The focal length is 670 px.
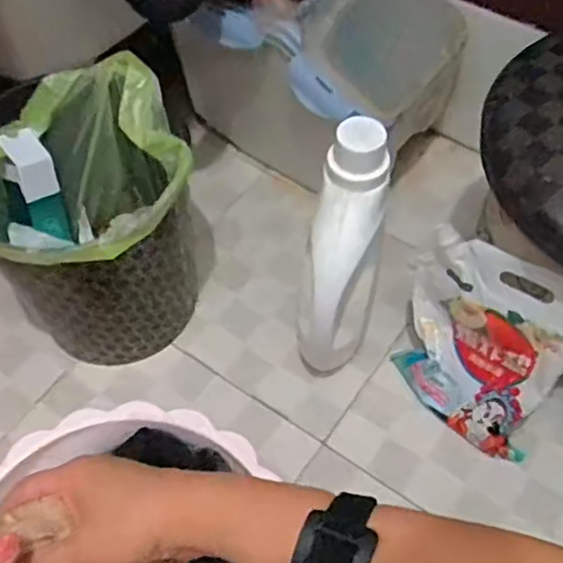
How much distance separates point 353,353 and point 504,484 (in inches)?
8.51

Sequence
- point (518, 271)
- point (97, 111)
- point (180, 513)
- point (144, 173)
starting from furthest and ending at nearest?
1. point (144, 173)
2. point (97, 111)
3. point (518, 271)
4. point (180, 513)

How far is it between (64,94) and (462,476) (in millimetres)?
589

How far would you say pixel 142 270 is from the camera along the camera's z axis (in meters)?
0.669

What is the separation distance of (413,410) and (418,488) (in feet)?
0.284

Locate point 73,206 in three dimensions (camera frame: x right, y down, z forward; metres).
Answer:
(-0.238, -0.086, 0.767)

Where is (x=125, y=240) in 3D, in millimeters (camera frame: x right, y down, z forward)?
(-139, -36, 596)

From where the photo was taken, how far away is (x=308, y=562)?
32.1cm

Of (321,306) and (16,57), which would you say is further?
(16,57)

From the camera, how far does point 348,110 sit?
752mm

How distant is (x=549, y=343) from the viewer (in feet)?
2.121

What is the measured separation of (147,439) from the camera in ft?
2.083

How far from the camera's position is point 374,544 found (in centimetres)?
31.6

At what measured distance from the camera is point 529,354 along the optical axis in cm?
66.6

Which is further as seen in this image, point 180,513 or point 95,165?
point 95,165

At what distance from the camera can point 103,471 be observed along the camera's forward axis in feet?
1.244

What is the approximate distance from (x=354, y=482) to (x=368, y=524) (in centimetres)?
42.1

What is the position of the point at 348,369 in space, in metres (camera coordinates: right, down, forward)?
(0.080, 0.105, 0.792)

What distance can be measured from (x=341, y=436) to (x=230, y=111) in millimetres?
489

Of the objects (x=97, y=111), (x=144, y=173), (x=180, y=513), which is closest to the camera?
(x=180, y=513)

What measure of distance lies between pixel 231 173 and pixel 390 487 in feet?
1.642

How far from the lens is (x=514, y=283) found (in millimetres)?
652

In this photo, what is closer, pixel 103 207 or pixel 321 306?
pixel 321 306
